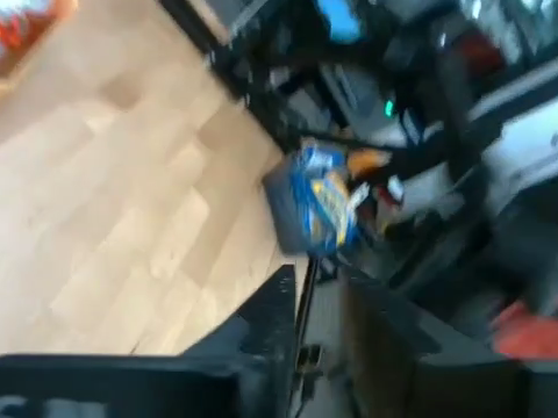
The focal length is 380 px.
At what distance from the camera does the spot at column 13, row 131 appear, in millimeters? roughly 397 mm
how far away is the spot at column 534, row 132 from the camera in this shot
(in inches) roughly 111.3 in
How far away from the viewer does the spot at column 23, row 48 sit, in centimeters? roughly 37.9 cm
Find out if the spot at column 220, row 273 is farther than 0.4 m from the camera yep
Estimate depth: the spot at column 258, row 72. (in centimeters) roughly 78.4 cm
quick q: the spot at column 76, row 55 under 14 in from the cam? nope
